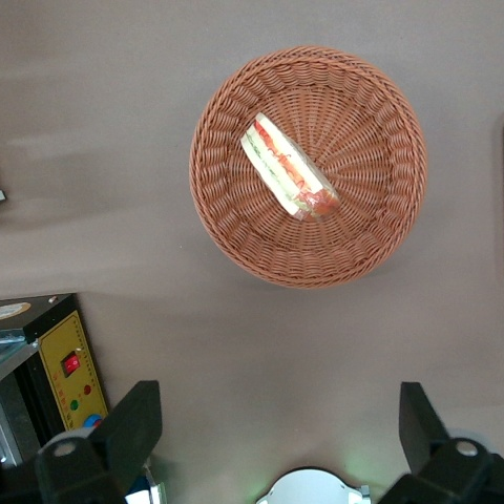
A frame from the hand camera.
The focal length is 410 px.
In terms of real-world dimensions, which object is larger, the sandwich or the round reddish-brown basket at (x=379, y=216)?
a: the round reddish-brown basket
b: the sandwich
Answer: a: the round reddish-brown basket
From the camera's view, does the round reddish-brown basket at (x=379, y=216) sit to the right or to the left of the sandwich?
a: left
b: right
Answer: b: right
